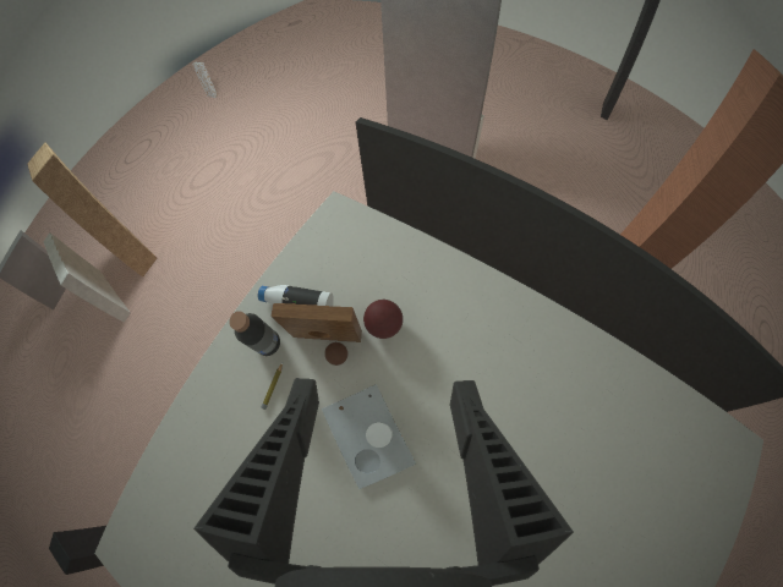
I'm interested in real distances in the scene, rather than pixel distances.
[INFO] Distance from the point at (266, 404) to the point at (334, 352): 16 cm
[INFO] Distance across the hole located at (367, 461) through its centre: 4 cm
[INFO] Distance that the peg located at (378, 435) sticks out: 7 cm
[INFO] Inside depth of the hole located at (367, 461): 1 cm
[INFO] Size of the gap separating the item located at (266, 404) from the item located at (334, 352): 8 cm
